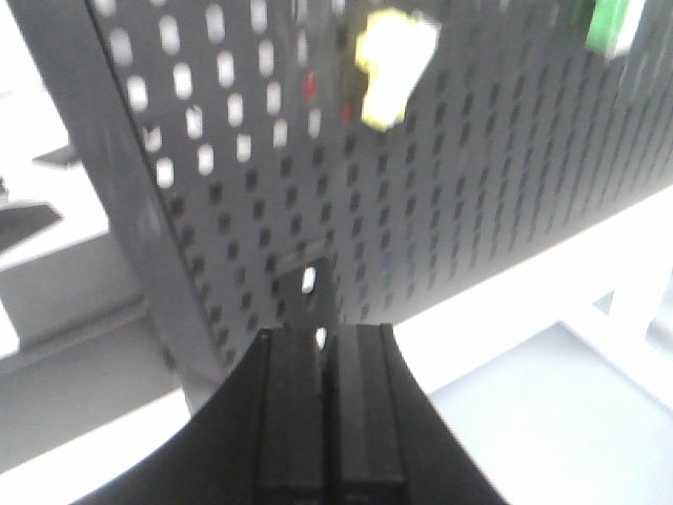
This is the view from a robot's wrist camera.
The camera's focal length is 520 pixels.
How far back from the lens is the surface at (328, 418)? A rough figure will do. Answer: 8 centimetres
Depth of the pale yellow switch at (394, 65) from the viewer? A rough figure will do. Answer: 20 centimetres
Let me know the depth of the surface at (197, 62). A rough figure will do. Answer: 18 centimetres
Let me know the depth of the surface at (573, 267). A rough figure will do. Answer: 35 centimetres
What is the distance between the camera and the surface at (244, 160)? A rough figure will do. Answer: 21 centimetres
